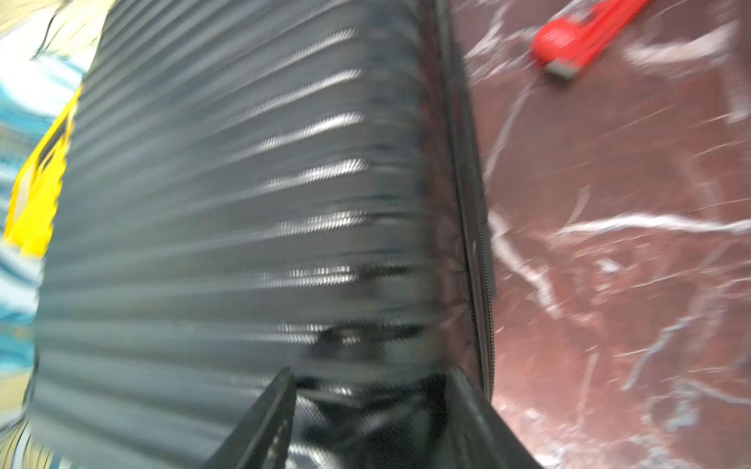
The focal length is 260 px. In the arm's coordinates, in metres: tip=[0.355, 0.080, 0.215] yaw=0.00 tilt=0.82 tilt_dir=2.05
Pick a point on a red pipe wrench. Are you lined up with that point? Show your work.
Red pipe wrench: at (569, 43)
Going straight down, the gripper lands at: (458, 331)
Offset right in the image: about 0.128 m
Offset up in the image: about 0.258 m
Image right, in the arm's axes = (cos(yaw), sin(yaw)) = (cos(0.00), sin(0.00)) = (1.000, 0.000)
Image up, in the arm's axes = (-sin(yaw), cos(yaw)) = (0.000, 1.000)
Move = offset right * image right + offset up * image up = 0.128 * (1.000, 0.000) + 0.258 * (0.000, 1.000) = (0.128, 0.258) m
Target = tip + move = (0.355, 0.080) + (0.128, 0.258) = (0.483, 0.338) m
Distance to move = sqrt(0.128^2 + 0.258^2) = 0.288 m
Lined up (within 0.02 m)? 0.288 >= 0.02, so no
